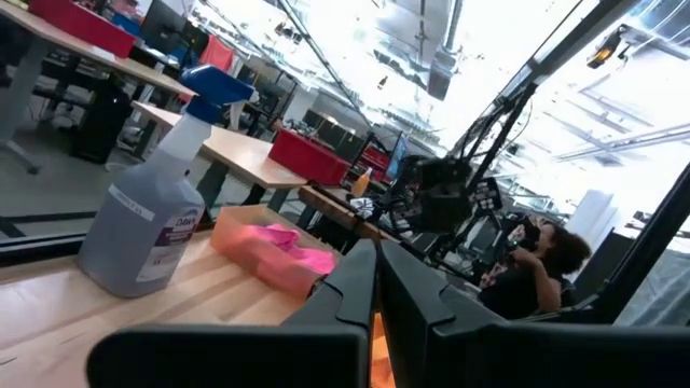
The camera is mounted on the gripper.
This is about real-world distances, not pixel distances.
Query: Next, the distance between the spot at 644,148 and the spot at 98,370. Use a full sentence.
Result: The real-world distance between the spot at 644,148 and the spot at 98,370 is approximately 5343mm.
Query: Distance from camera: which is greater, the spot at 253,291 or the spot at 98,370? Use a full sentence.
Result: Of the spot at 253,291 and the spot at 98,370, the more remote from the camera is the spot at 253,291.
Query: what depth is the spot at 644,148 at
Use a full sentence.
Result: The camera is separated from the spot at 644,148 by 4034mm.
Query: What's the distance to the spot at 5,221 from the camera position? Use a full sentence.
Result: The spot at 5,221 sits 1730mm from the camera.
